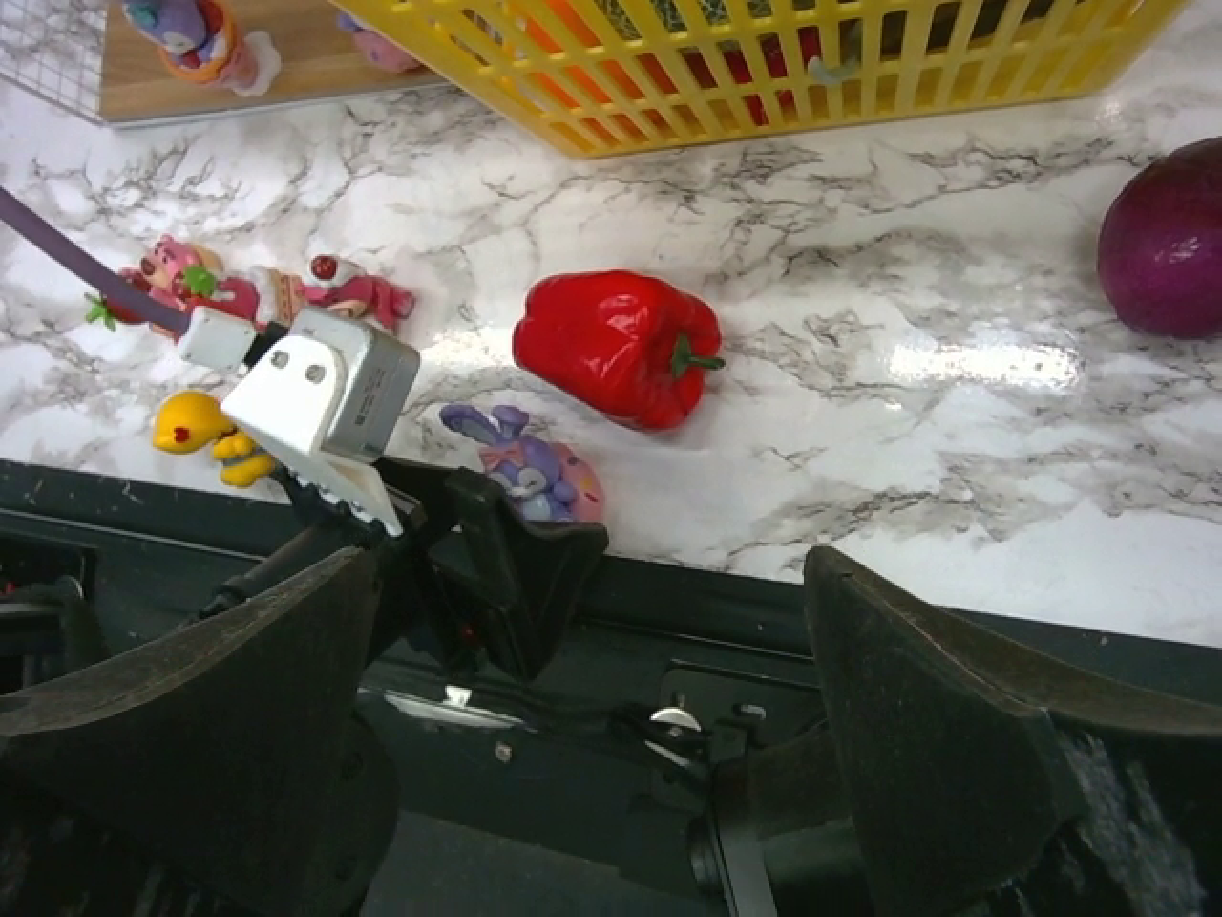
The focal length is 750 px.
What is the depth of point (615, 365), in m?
0.321
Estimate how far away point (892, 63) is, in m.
0.290
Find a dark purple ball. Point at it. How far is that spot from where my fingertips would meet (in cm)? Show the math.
Where the fingertips would meet: at (585, 562), depth ≈ 14.9 cm
Dark purple ball: at (1165, 239), depth ≈ 27.4 cm
Forward = object depth − fingertip depth = 27.4 − 14.9 = 12.5 cm
Right of the fingertips ≈ 21.0 cm
Down from the fingertips ≈ -10.2 cm
Distance = √(forward² + right² + down²) = √(12.5² + 21.0² + (-10.2)²) = 26.5 cm
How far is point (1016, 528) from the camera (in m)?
0.333
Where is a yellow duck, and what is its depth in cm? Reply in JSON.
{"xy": [201, 430], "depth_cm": 42.7}
